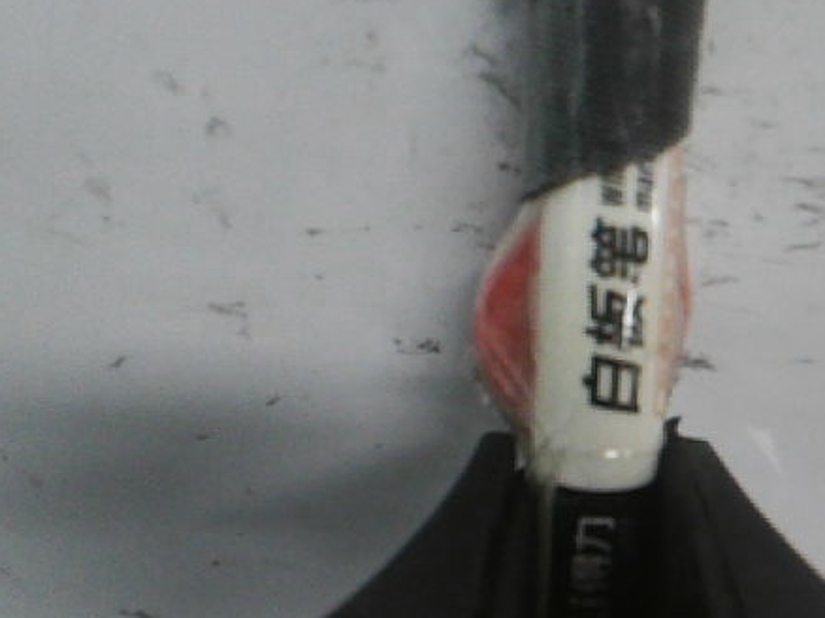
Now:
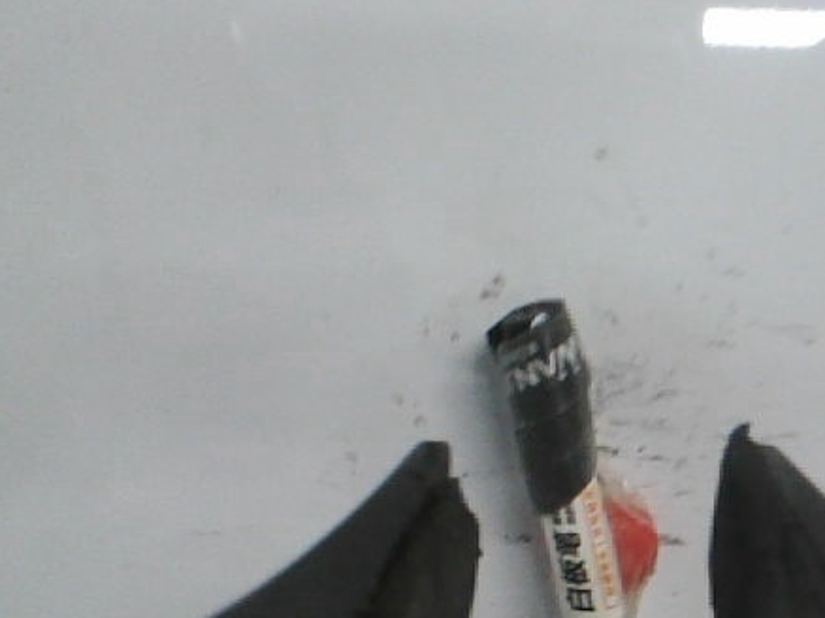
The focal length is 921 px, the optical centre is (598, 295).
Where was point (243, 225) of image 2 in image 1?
out of view
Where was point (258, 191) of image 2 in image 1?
out of view
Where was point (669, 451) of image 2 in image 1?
[692, 209]
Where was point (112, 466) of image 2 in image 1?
out of view
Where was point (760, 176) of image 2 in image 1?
out of view
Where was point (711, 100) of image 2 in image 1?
out of view
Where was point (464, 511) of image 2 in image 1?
on the gripper
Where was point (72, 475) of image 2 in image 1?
out of view
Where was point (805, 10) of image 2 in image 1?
out of view
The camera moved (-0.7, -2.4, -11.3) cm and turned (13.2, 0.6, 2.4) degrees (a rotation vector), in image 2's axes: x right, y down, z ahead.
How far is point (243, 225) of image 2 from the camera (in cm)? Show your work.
Same point in image 1: out of view, so can't triangulate
Depth by eye ~ 22.7 cm
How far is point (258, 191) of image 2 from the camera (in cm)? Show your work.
Same point in image 1: out of view, so can't triangulate
Depth by eye ~ 22.5 cm
